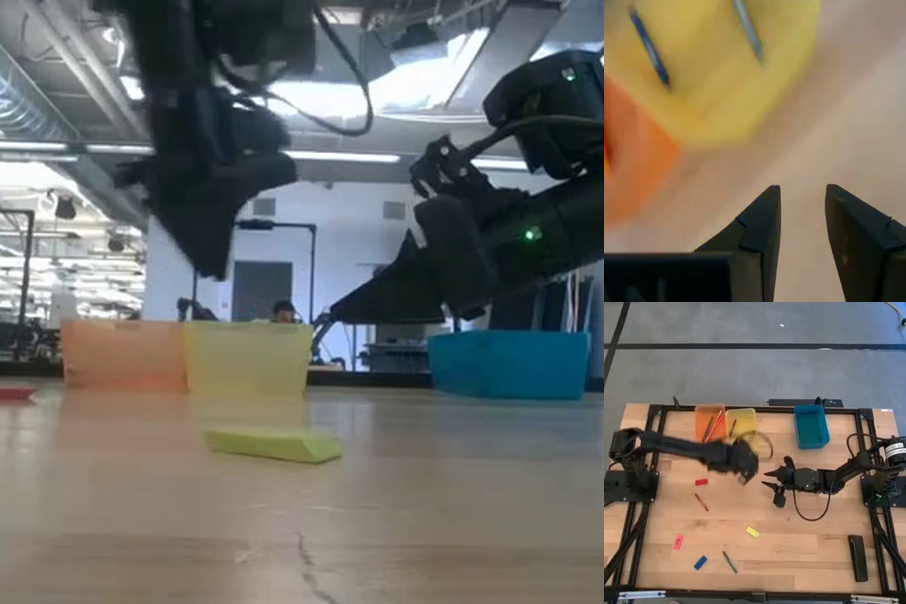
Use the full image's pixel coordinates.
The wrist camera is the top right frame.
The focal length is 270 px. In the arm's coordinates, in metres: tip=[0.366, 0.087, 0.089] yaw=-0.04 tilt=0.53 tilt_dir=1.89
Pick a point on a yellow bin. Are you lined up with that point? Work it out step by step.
Yellow bin: at (691, 58)
Going straight down, the gripper lands at: (817, 198)
Gap right in the image ≈ -0.106 m
Gap up in the image ≈ 0.120 m
Image right, in the arm's axes = (cos(yaw), sin(yaw)) = (cos(-0.04), sin(-0.04)) = (0.999, -0.040)
Image up, in the arm's axes = (-sin(yaw), cos(yaw)) = (0.040, 0.999)
Move = gap right * image right + gap up * image up = -0.106 * (0.999, -0.040) + 0.120 * (0.040, 0.999) = (-0.101, 0.124) m
New position = tip + move = (0.366, 0.087) + (-0.101, 0.124) = (0.265, 0.211) m
Distance to move = sqrt((-0.101)^2 + 0.124^2) = 0.160 m
Lined up (within 0.02 m)? 0.160 >= 0.02, so no
